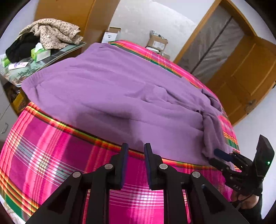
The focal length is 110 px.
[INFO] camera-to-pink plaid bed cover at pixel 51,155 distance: 97 mm
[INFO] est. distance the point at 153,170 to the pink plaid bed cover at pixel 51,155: 123 mm
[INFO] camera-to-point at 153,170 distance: 77 mm
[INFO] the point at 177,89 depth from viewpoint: 301 mm
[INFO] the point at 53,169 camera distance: 89 mm
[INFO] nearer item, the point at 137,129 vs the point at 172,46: the point at 137,129
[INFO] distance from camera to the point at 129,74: 234 mm
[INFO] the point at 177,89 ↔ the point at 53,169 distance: 343 mm
